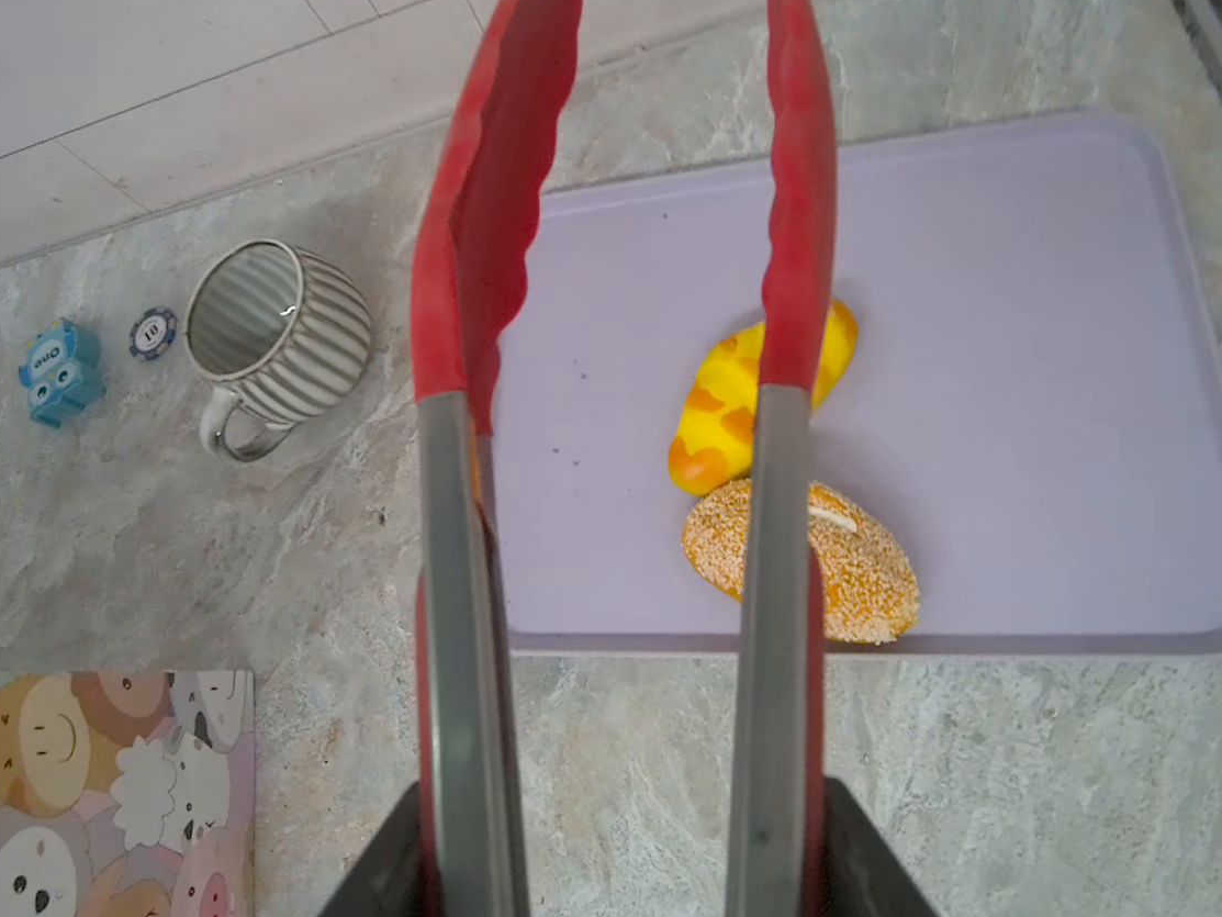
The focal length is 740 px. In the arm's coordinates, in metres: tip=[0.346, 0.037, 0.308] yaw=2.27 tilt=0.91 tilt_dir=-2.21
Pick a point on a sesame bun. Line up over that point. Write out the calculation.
Sesame bun: at (869, 579)
Going straight down, the gripper lands at: (612, 825)
Gap right in the image ~ 0.046 m
Gap up in the image ~ 0.070 m
Image right, in the arm's axes = (cos(yaw), sin(yaw)) = (cos(2.27), sin(2.27)) = (-0.644, 0.765)
Image up, in the arm's axes = (-sin(yaw), cos(yaw)) = (-0.765, -0.644)
Move = gap right * image right + gap up * image up = 0.046 * (-0.644, 0.765) + 0.070 * (-0.765, -0.644) = (-0.083, -0.010) m
New position = tip + move = (0.346, 0.037) + (-0.083, -0.010) = (0.263, 0.027) m
Distance to move = sqrt((-0.083)**2 + (-0.010)**2) = 0.084 m
Already lined up (within 0.02 m)? 0.084 >= 0.02, so no
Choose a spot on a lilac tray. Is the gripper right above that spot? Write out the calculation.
Lilac tray: at (1022, 423)
Going straight down, the gripper lands at: (612, 825)
Gap right in the image ~ 0.130 m
Gap up in the image ~ 0.145 m
Image right, in the arm's axes = (cos(yaw), sin(yaw)) = (cos(2.27), sin(2.27)) = (-0.644, 0.765)
Image up, in the arm's axes = (-sin(yaw), cos(yaw)) = (-0.765, -0.644)
Move = gap right * image right + gap up * image up = 0.130 * (-0.644, 0.765) + 0.145 * (-0.765, -0.644) = (-0.195, 0.006) m
New position = tip + move = (0.346, 0.037) + (-0.195, 0.006) = (0.151, 0.043) m
Distance to move = sqrt((-0.195)**2 + 0.006**2) = 0.195 m
Lined up (within 0.02 m)? 0.195 >= 0.02, so no
